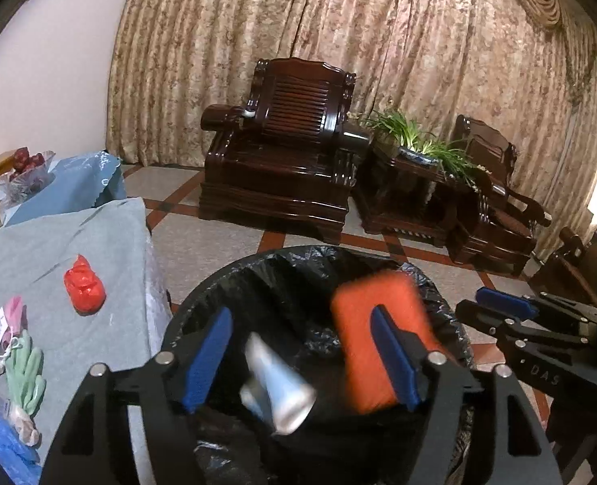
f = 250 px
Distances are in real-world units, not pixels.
Between the spot at pixel x=94, y=311 and the spot at pixel x=392, y=348, how far is it?
=> Estimated: 12.5 inches.
how far is the spot at pixel x=437, y=93 from the spot at pixel x=327, y=380 in real life
=> I get 81.5 inches.
Is the spot at pixel x=392, y=348 more in the foreground than the spot at pixel x=327, y=380? Yes or no?
=> Yes.
Which one is farther, camera-wise: the spot at pixel x=458, y=135 or the spot at pixel x=361, y=147?
=> The spot at pixel x=458, y=135, it's more distant.
Depth to the spot at pixel x=94, y=311, please.
=> Looks like 8.6 inches.
Say how far the spot at pixel x=237, y=432 is from the spot at pixel x=458, y=135.
=> 86.2 inches or so.
